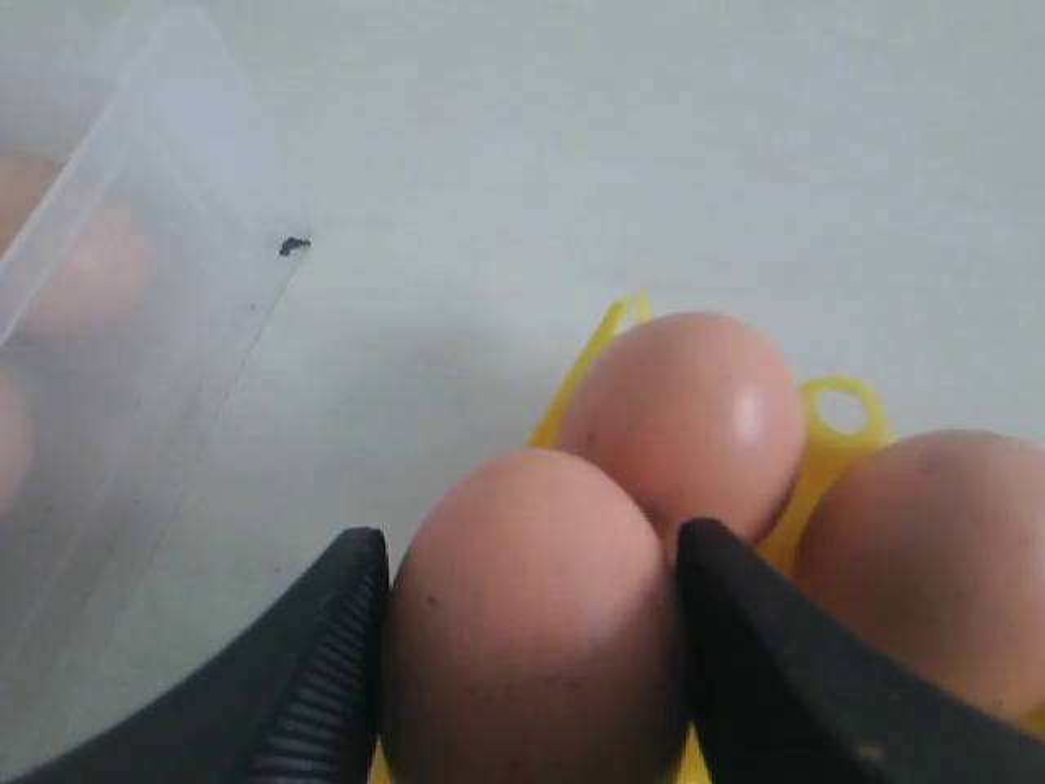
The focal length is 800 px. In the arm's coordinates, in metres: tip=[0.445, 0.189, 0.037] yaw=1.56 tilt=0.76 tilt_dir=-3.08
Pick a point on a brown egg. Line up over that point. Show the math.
Brown egg: pixel (533, 629)
Where the gripper would land: (529, 585)
Gap right in the picture: about 0.002 m
Gap up in the picture: about -0.009 m
Picture right, in the arm's axes = (cos(yaw), sin(yaw)) = (cos(1.56), sin(1.56)) = (0.011, 1.000)
Picture up, in the arm's axes = (-sin(yaw), cos(yaw)) = (-1.000, 0.011)
Move = gap right * picture right + gap up * picture up = 0.002 * (0.011, 1.000) + (-0.009) * (-1.000, 0.011) = (0.009, 0.002) m
New position = tip + move = (0.445, 0.189) + (0.009, 0.002) = (0.454, 0.191) m
Length of the move = sqrt(0.009^2 + 0.002^2) = 0.009 m
Lined up before the move (within 0.02 m)? 0.009 < 0.02, so yes
